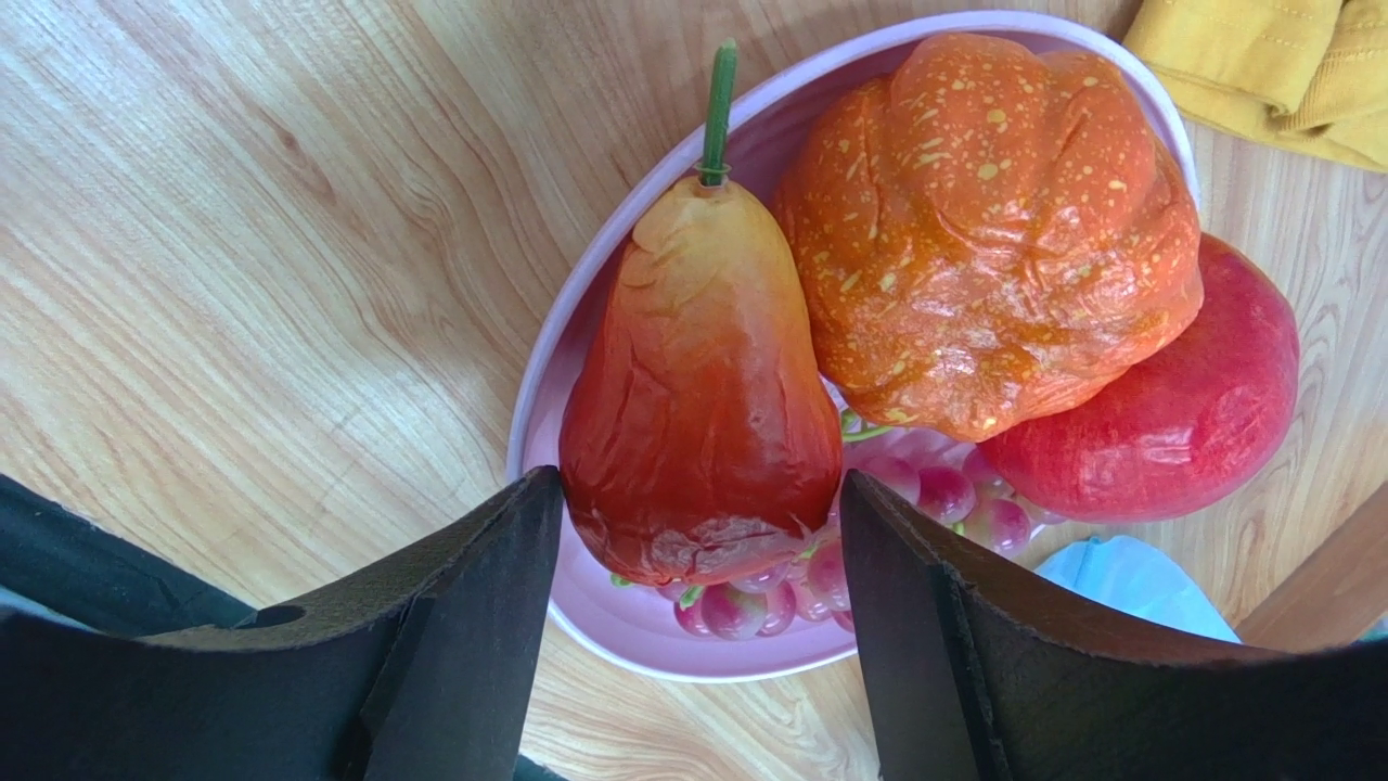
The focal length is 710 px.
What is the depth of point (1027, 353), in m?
0.131
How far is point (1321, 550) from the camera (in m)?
0.477
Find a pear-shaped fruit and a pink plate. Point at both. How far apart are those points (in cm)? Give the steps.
Pear-shaped fruit: at (702, 392), depth ~ 12.0 cm
Pink plate: at (685, 642), depth ~ 22.1 cm
Difference in the image plane ~ 7.8 cm
Depth difference = 22.1 - 12.0 = 10.1 cm
Distance = sqrt(difference in the image plane**2 + depth difference**2) = sqrt(7.8**2 + 10.1**2) = 12.8 cm
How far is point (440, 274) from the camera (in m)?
0.147
